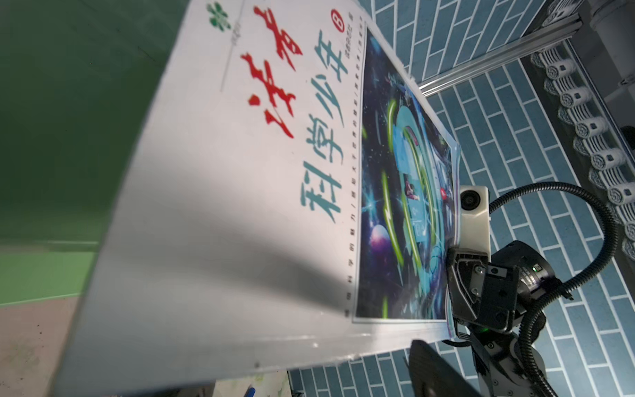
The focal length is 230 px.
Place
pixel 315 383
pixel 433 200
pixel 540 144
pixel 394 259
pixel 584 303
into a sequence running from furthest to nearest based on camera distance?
pixel 315 383, pixel 540 144, pixel 584 303, pixel 433 200, pixel 394 259

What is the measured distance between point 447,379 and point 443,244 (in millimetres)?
145

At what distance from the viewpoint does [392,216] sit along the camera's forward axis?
13.5cm

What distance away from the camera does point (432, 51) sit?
602mm

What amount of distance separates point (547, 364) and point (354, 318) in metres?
0.751

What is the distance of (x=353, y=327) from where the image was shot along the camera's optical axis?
93 mm

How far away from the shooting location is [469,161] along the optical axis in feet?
2.147

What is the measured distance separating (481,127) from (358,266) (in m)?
0.733

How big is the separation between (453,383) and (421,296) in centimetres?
8.6

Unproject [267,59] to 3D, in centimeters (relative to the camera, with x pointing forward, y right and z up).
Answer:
(9.1, -1.9, 4.8)

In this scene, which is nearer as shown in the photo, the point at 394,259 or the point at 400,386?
the point at 394,259

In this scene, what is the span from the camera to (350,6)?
15.1cm

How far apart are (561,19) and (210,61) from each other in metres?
0.907

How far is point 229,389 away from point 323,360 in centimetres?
49.8

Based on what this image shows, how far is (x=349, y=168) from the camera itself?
112 millimetres

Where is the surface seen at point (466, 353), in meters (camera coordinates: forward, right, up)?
(0.575, 0.382, -0.373)

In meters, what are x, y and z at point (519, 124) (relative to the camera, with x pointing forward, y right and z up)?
(0.633, 0.527, 0.178)

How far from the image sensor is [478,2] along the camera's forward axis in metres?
0.509

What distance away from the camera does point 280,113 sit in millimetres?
89

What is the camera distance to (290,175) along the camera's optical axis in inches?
3.36

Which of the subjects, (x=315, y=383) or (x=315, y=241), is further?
(x=315, y=383)

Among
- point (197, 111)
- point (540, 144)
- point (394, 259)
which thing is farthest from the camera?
point (540, 144)

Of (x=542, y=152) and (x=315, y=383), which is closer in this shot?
(x=542, y=152)
